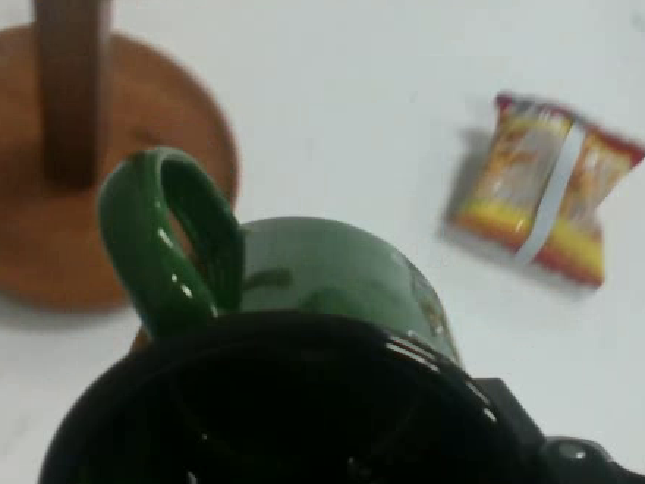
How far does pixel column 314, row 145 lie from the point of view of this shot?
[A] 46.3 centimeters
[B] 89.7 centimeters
[A] 46.3 centimeters

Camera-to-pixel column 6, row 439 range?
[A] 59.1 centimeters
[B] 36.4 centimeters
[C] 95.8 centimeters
[B] 36.4 centimeters

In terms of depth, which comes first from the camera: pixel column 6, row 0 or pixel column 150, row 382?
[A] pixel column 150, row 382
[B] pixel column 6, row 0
[A] pixel column 150, row 382

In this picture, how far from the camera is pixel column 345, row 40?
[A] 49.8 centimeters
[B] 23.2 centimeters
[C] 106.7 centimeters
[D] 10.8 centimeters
[A] 49.8 centimeters

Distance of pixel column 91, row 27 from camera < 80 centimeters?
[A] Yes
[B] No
[A] Yes

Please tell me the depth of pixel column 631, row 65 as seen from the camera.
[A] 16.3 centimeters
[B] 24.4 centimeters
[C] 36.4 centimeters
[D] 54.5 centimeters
[D] 54.5 centimeters

